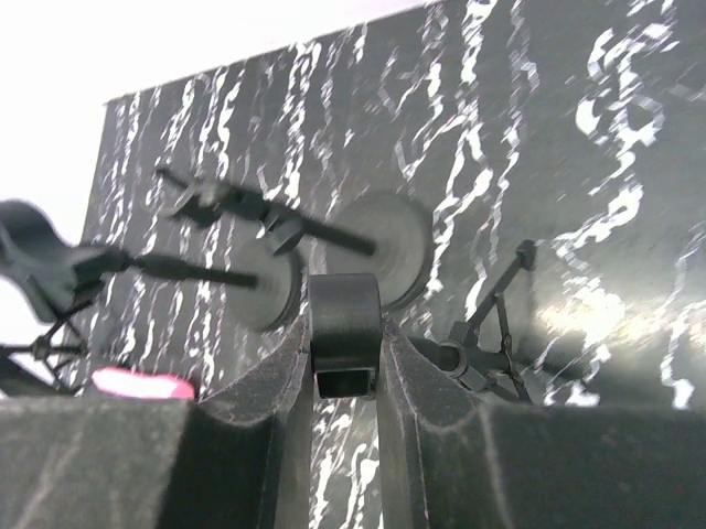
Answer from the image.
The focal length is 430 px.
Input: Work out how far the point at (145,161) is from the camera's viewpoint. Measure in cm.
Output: 69.9
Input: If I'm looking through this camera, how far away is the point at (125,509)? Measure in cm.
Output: 3.6
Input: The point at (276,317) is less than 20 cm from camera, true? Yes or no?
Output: No
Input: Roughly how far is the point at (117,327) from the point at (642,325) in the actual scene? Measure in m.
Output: 0.687
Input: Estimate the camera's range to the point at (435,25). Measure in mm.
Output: 413
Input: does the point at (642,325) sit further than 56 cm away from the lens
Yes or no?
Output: No
